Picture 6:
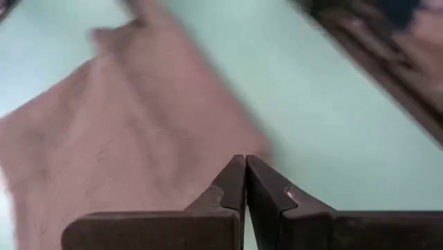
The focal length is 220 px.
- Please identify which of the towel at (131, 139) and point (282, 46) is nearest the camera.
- Point (282, 46).
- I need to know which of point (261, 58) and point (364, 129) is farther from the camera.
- Point (261, 58).
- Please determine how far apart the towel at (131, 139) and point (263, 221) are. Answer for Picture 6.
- 17.0 cm.
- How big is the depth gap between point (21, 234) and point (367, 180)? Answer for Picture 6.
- 10.2 cm.
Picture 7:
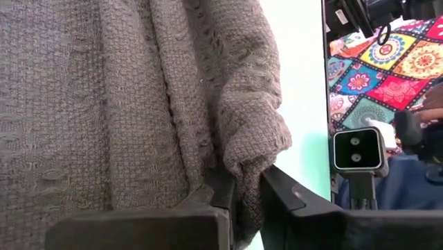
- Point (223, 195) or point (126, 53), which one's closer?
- Point (223, 195).
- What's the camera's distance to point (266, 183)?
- 7.7 cm.
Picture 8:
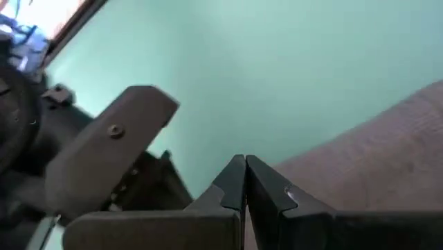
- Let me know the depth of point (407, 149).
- 13.8 cm.
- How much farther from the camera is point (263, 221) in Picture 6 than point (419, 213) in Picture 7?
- 3.9 cm.
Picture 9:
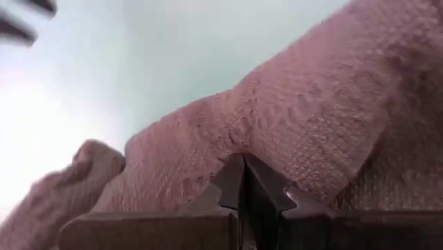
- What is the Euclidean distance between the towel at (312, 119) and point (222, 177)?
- 4.2 cm.
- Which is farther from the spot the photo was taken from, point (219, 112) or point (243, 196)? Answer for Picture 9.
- Point (219, 112).
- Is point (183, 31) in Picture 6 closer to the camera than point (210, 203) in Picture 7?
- Nope.
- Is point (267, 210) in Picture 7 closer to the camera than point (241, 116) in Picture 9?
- Yep.
